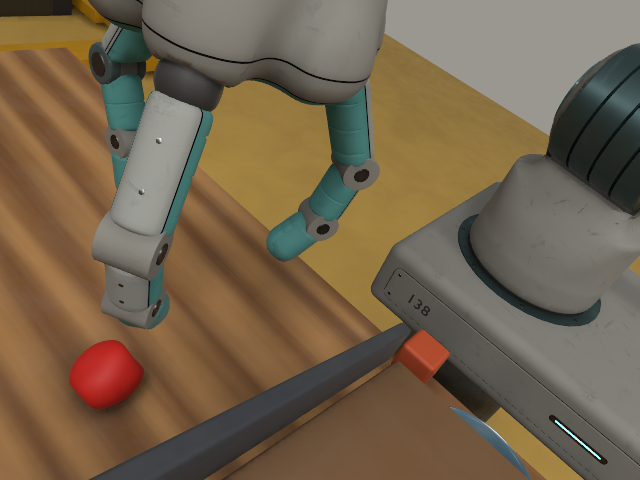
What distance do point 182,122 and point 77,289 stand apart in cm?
31.9

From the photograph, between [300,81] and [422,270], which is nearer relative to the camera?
[300,81]

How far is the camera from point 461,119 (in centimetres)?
334.5

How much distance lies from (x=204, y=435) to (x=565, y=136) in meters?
0.42

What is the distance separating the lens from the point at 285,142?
242.4cm

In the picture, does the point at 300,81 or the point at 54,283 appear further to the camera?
the point at 54,283

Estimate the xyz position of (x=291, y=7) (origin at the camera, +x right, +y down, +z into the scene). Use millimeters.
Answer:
(-9, -76, 170)

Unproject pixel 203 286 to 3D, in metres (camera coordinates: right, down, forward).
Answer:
(-0.108, 0.043, 0.483)

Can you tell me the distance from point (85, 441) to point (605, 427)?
1.377ft

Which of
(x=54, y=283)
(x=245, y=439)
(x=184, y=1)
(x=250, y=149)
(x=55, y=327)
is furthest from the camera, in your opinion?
(x=250, y=149)

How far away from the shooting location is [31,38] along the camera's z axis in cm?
238.7

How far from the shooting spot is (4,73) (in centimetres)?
63.3

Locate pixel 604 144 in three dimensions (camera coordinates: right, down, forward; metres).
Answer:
(0.243, -0.082, 0.444)

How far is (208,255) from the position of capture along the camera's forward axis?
0.52 meters

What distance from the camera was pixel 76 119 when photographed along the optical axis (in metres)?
0.61

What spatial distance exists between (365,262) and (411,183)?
2.356 ft

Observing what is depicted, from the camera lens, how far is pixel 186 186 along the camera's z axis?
185 mm

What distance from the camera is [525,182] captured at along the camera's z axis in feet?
1.70

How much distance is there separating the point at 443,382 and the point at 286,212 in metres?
1.45

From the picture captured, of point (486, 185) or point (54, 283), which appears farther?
point (486, 185)

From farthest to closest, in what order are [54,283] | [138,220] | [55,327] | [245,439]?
[54,283]
[55,327]
[245,439]
[138,220]

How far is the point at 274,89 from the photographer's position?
2.80 metres

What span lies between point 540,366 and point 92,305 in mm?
397
